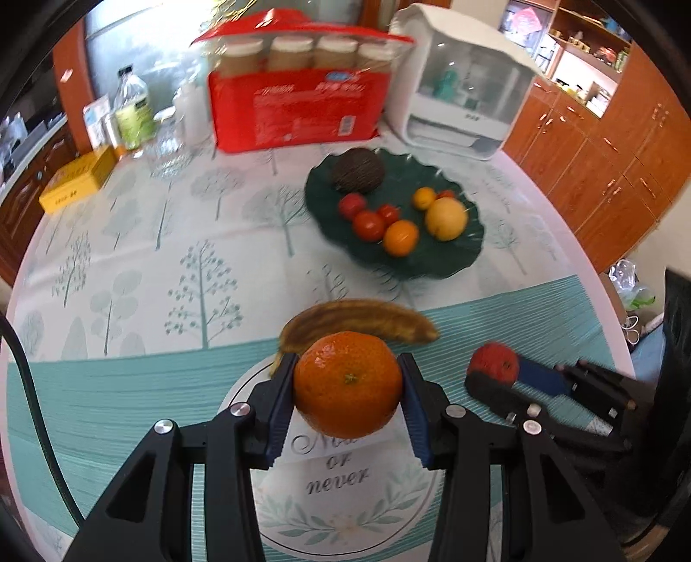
Please compare the banana at (x=359, y=322) and the green plate at (x=454, y=260) and say which is nearer to the camera.
the banana
As seen in the photo, which lies farther from the camera: the orange at (x=348, y=385) or the surface at (x=195, y=357)?
the surface at (x=195, y=357)
in the picture how much farther away the surface at (x=566, y=252) is than the surface at (x=338, y=223)
Use centimetres.
roughly 9.1 cm
Give the range difference of the surface at (x=385, y=236) relative to the surface at (x=208, y=440). Use centimetres.
roughly 21.6 cm
What distance separates the surface at (x=448, y=433) from the camera, in centimetres?
roughly 7.1 cm
